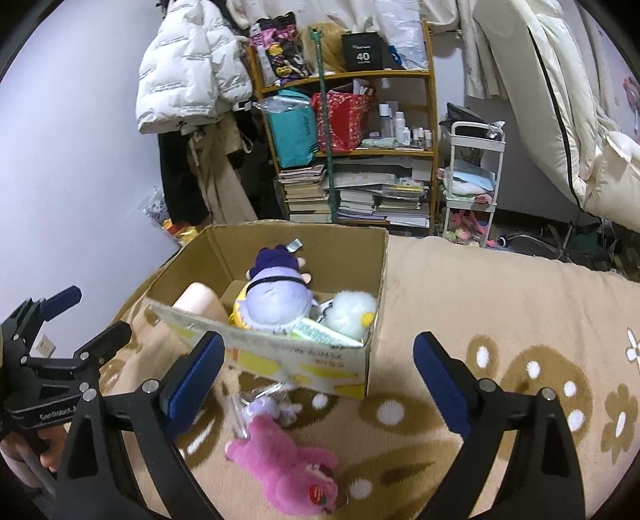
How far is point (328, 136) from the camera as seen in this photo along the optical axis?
0.831 metres

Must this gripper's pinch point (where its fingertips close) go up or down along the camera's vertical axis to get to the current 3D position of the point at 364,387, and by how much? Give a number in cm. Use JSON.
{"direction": "down", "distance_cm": 7.2}

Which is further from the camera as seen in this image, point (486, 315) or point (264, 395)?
point (486, 315)

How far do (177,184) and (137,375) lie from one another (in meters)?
0.869

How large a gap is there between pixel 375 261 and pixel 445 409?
0.222 m

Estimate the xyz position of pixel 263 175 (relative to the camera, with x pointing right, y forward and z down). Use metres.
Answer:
(-0.274, 1.138, -0.443)

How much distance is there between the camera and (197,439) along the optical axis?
0.205 m

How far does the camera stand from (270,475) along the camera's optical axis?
0.481 feet

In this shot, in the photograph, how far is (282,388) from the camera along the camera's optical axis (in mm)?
249

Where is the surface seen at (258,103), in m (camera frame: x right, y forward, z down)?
(-0.240, 0.799, -0.640)

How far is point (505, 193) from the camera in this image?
3.293 feet

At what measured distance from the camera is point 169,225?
1.010 m

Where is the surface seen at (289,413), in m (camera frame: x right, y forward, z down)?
(-0.032, 0.226, 0.156)

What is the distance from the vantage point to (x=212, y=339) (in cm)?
9.6

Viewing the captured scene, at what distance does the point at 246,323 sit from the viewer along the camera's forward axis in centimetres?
25.1

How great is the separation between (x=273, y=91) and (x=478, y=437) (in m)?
1.113

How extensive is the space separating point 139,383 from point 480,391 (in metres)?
0.398

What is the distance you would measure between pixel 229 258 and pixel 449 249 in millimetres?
361

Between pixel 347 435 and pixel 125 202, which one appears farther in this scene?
pixel 125 202

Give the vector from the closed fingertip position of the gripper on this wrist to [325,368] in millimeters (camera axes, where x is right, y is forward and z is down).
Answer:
(4, 59, 47)

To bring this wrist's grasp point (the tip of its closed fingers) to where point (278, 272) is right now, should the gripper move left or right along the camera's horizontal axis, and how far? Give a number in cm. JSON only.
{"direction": "left", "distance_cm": 4.3}

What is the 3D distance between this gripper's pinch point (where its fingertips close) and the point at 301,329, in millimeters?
109

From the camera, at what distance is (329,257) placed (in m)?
0.298

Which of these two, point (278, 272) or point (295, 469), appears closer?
point (295, 469)

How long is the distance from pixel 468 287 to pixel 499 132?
61.6cm

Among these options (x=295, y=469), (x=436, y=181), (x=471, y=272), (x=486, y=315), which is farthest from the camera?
(x=436, y=181)

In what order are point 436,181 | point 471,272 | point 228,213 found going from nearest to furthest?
point 471,272, point 436,181, point 228,213
